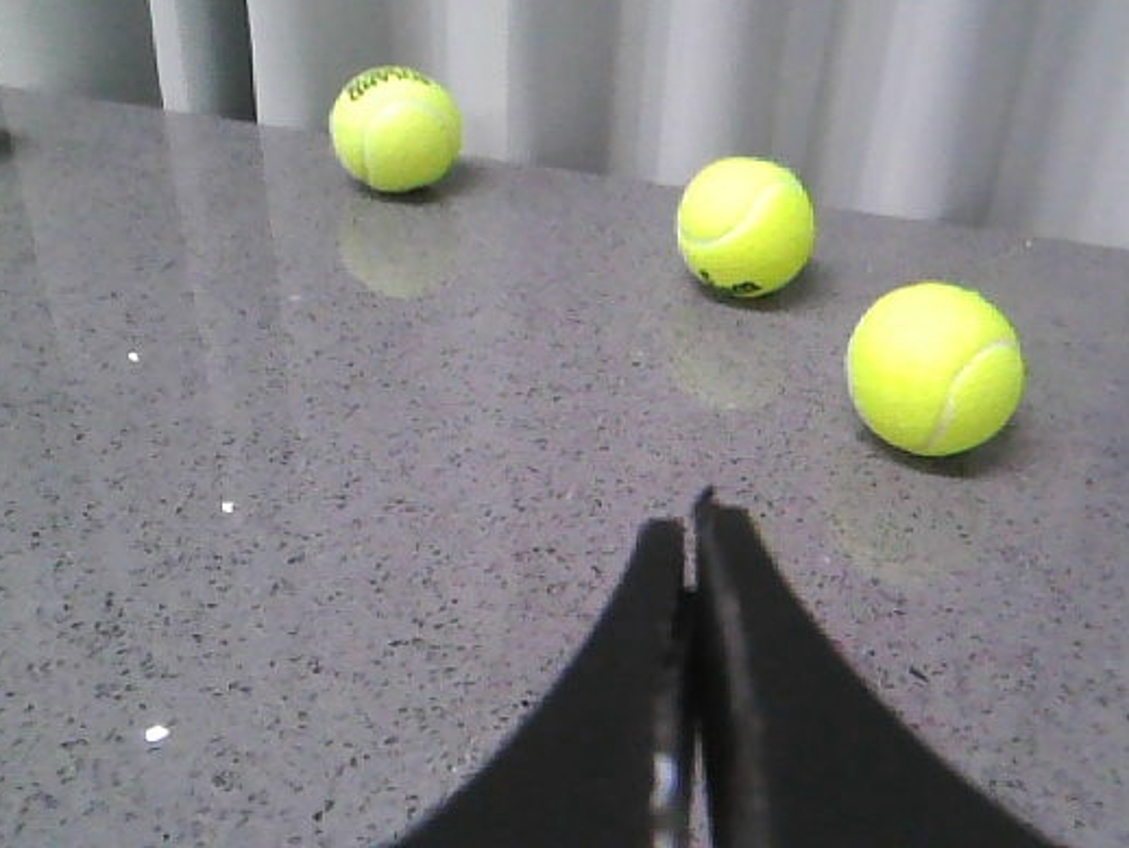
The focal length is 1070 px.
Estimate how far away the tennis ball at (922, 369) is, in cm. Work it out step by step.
Actual span ≈ 6.5 cm
Edge pixels: (846, 369), (1023, 369)
Span in the image = 1023 - 846 = 177 px
Distance from the camera = focal length · actual span / span in the image = 1070 · 6.5 / 177 = 39.3 cm
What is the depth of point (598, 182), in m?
0.647
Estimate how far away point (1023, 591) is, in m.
0.361
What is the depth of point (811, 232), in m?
0.522
